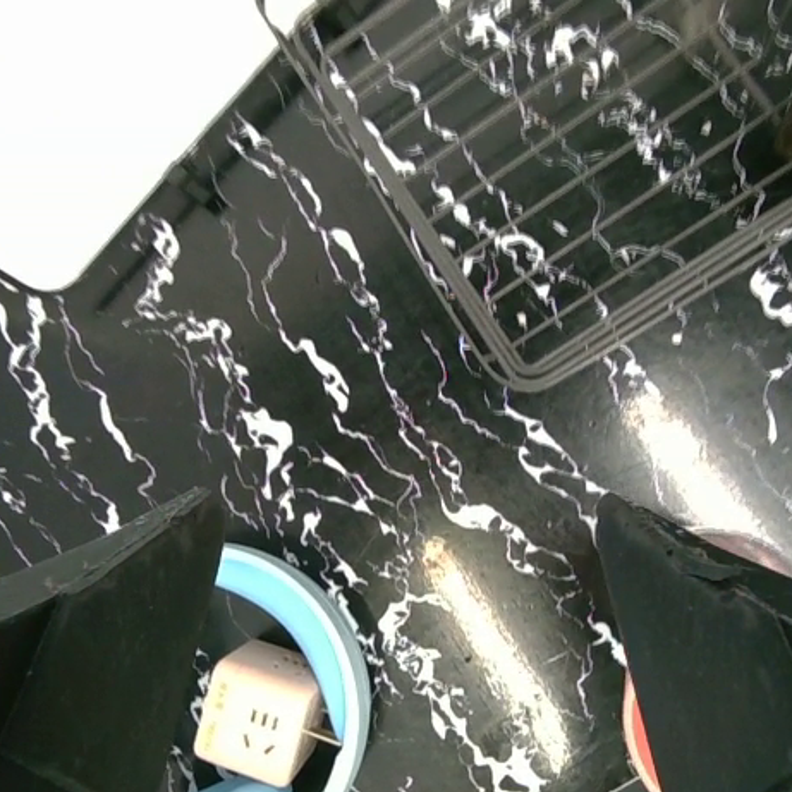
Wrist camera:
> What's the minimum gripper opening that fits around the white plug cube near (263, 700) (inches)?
I'd estimate 2.4 in.
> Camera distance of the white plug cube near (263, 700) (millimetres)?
Roughly 362 mm.
